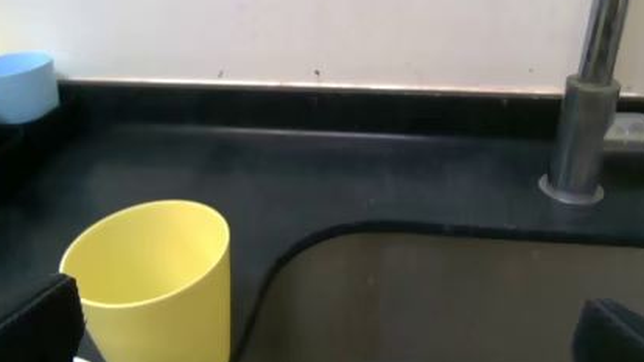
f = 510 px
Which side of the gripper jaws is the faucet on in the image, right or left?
right
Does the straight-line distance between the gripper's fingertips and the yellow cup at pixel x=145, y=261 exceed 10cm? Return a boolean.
true
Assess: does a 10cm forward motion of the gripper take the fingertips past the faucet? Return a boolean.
false
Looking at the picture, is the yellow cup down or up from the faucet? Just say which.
down
